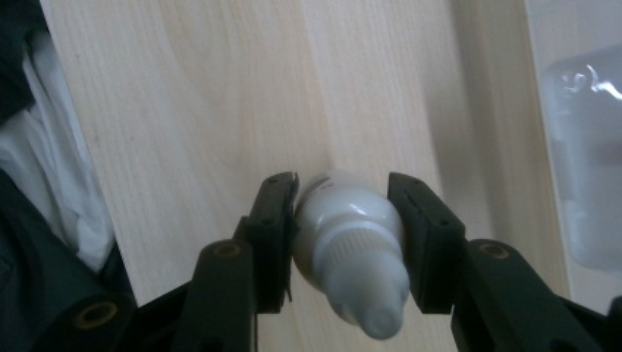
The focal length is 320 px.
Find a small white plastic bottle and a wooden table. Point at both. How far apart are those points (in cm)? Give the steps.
Small white plastic bottle: at (349, 226), depth ≈ 7.7 cm
Wooden table: at (184, 110), depth ≈ 14.4 cm
Gap in the image plane ≈ 7.9 cm
Depth gap = 14.4 - 7.7 = 6.7 cm
Straight-line distance = √(gap in the image plane² + depth gap²) = √(7.9² + 6.7²) = 10.4 cm
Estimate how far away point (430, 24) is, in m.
0.147
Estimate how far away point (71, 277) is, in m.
0.211
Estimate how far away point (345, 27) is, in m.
0.144
